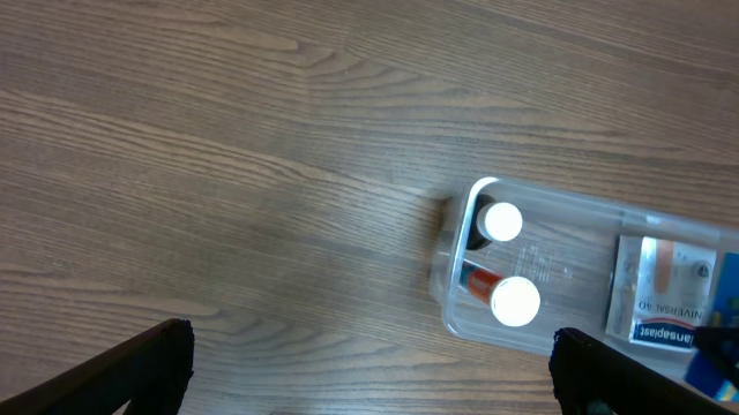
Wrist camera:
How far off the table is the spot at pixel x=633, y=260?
Its height is 0.7 in.
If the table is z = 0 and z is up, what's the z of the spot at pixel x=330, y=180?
It's 0.0 in up.
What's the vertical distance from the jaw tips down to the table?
I'd estimate 11.5 in.
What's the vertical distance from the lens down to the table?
It's 15.2 in up.
